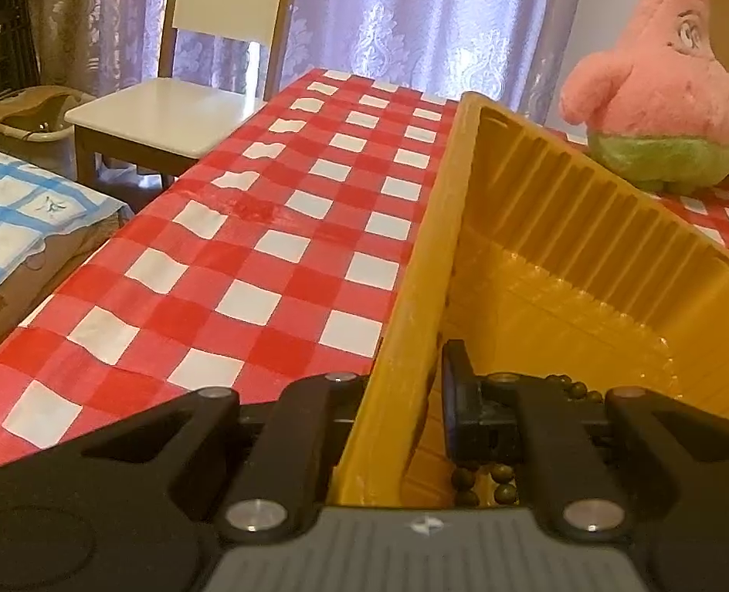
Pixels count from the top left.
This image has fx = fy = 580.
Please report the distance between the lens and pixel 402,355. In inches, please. 4.8
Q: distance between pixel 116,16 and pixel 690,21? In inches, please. 63.8
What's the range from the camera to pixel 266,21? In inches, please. 52.1
